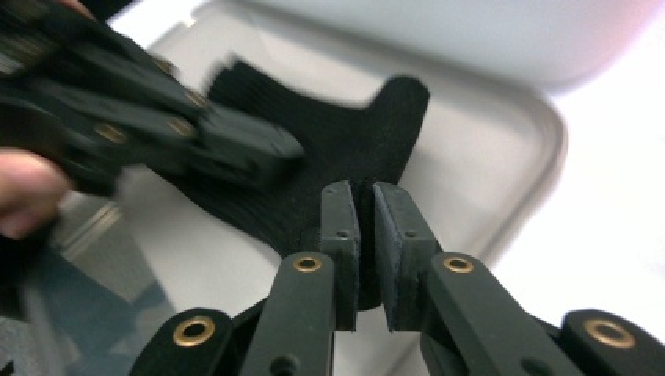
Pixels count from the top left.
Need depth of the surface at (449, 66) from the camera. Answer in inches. 6.9
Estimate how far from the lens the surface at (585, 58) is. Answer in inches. 5.4
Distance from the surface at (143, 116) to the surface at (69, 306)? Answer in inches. 4.5
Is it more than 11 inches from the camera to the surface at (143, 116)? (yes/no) no
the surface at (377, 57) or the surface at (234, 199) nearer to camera surface at (234, 199)
